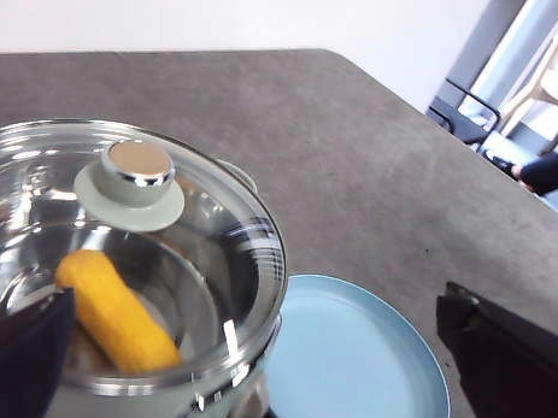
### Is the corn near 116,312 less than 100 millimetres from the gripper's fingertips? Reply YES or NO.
NO

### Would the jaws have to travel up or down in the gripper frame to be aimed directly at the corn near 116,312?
down

